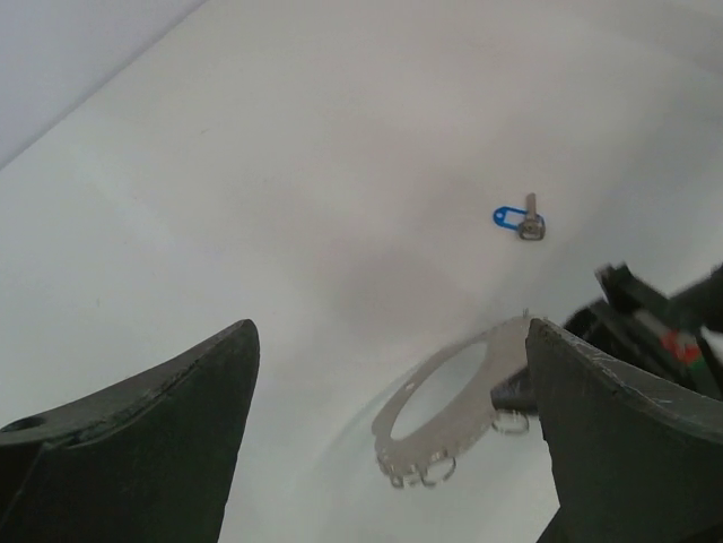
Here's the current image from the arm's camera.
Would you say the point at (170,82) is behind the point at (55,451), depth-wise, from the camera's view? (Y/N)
Y.
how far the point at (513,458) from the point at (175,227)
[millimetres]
405mm.
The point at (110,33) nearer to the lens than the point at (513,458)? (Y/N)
N.
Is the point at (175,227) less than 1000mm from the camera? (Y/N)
Y.
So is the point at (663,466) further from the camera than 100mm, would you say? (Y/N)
N.
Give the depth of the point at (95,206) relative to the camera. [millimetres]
565mm.
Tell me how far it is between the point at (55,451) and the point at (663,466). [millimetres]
86mm.
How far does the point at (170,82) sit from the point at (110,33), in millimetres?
91mm.
